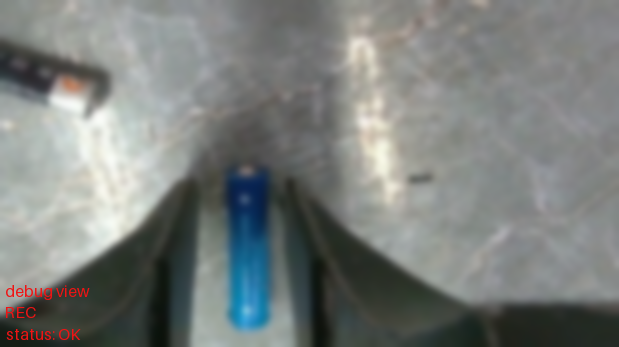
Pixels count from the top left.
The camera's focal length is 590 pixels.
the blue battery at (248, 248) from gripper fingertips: 0.014 m.
